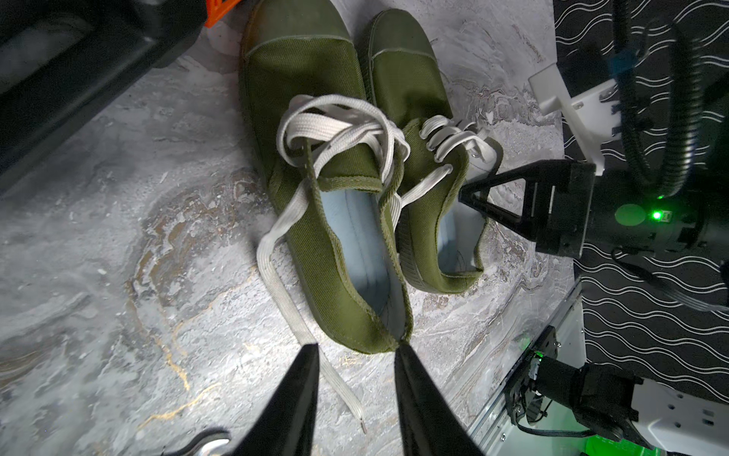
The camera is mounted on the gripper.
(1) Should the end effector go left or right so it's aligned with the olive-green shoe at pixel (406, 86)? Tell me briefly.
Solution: Right!
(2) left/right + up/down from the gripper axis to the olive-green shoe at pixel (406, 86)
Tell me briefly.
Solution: It's 4.2 cm to the right and 8.2 cm up.
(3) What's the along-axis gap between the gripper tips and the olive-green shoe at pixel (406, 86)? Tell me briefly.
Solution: Approx. 18.8 cm.
